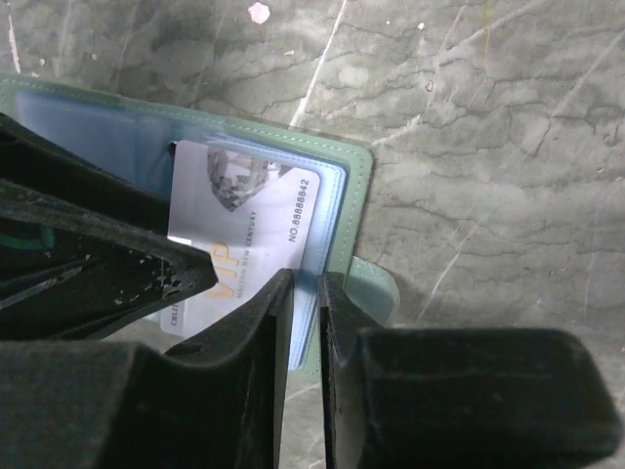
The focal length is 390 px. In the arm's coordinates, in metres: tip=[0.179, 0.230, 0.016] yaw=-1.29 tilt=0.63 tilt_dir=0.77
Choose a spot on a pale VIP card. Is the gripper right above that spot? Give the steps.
Pale VIP card: pixel (241, 207)
Going straight down, the gripper lands at: (312, 274)
Gap right in the picture ~ -0.027 m
Gap up in the picture ~ 0.026 m
Picture right, in the arm's axes = (cos(yaw), sin(yaw)) = (cos(-1.29), sin(-1.29)) = (0.277, -0.961)
Picture up, in the arm's axes = (-sin(yaw), cos(yaw)) = (0.961, 0.277)
Move = gap right * picture right + gap up * picture up = -0.027 * (0.277, -0.961) + 0.026 * (0.961, 0.277) = (0.018, 0.033) m
New position = tip + move = (0.179, 0.230) + (0.018, 0.033) = (0.197, 0.263) m
Length of the move = sqrt(0.018**2 + 0.033**2) = 0.038 m
Lined up (within 0.02 m)? 0.038 >= 0.02, so no
